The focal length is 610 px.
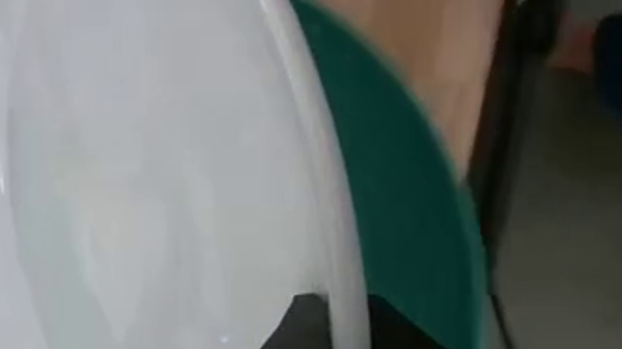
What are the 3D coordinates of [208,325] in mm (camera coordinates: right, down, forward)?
(-24, 35, 135)

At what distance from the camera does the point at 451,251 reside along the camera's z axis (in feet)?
0.687

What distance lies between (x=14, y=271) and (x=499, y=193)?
7.69 inches

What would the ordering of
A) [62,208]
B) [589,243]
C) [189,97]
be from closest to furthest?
[189,97] → [62,208] → [589,243]

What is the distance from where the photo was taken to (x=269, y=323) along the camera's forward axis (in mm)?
120

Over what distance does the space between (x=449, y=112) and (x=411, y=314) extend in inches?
3.74

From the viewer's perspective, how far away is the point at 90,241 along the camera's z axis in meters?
0.159

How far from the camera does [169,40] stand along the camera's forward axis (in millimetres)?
131

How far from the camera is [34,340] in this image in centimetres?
17.4

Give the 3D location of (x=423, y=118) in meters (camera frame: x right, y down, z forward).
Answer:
(0.038, -0.019, 0.211)

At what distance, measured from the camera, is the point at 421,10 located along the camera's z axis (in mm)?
272

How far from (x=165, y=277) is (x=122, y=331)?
24 millimetres

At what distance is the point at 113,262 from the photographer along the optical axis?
0.155m

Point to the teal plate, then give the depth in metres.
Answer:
[428, 251], 0.214 metres

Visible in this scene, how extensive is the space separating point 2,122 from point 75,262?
49 millimetres

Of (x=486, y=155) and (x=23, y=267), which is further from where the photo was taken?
(x=486, y=155)

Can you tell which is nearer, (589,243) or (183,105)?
(183,105)

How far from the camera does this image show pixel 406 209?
21.8 cm
